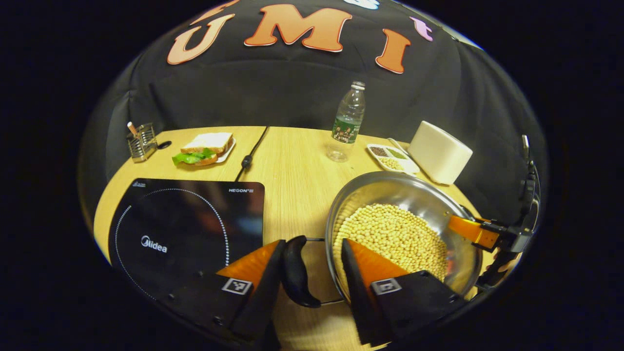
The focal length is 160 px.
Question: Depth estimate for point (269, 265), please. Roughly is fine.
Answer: 0.09 meters

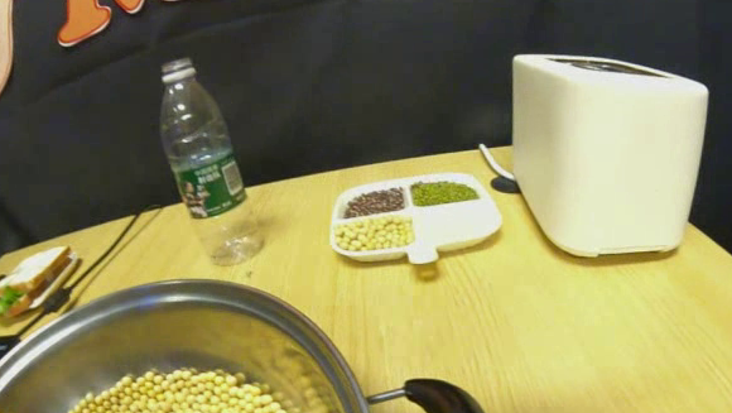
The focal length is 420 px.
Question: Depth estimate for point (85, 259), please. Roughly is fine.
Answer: 0.46 meters

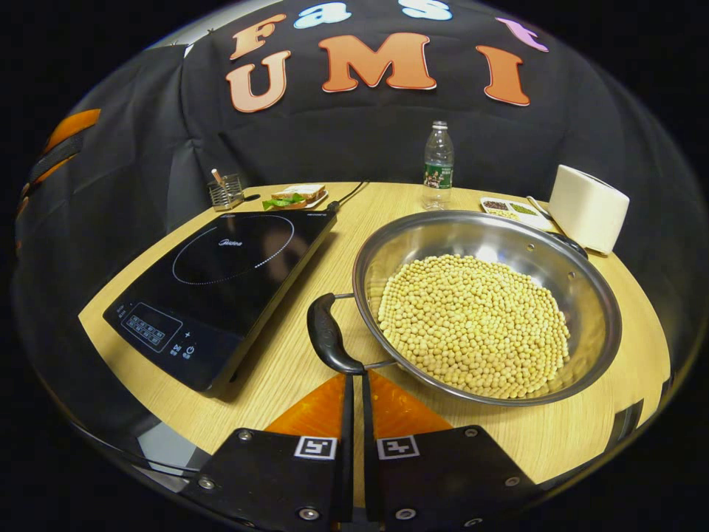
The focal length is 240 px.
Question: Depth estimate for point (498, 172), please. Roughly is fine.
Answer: 0.61 meters

